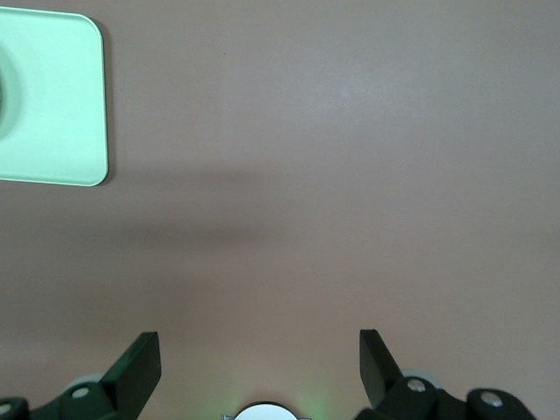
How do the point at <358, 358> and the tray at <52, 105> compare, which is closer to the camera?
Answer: the tray at <52, 105>
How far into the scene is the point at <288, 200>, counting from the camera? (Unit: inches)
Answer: ~23.2 inches
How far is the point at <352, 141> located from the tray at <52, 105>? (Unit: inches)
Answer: ~19.5 inches
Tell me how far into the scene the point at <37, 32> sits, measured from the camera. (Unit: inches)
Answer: ~20.8 inches
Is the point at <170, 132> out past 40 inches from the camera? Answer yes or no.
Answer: no
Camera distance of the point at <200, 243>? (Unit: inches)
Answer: ~24.0 inches
